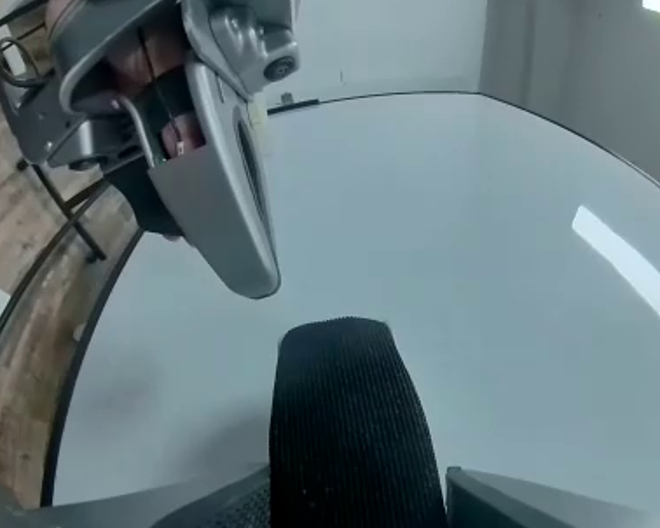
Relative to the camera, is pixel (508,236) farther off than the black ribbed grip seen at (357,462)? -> Yep
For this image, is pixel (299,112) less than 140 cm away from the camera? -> Yep
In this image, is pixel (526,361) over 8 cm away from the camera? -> Yep
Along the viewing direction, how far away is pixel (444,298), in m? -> 0.158
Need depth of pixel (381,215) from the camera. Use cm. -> 24.4
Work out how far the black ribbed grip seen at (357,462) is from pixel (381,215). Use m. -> 0.206
